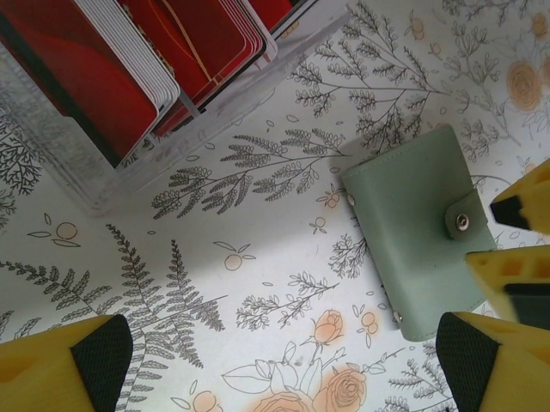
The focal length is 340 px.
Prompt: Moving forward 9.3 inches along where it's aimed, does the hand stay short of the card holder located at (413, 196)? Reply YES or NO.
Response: NO

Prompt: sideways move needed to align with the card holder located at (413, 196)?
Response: 7.3 centimeters to the right, approximately.

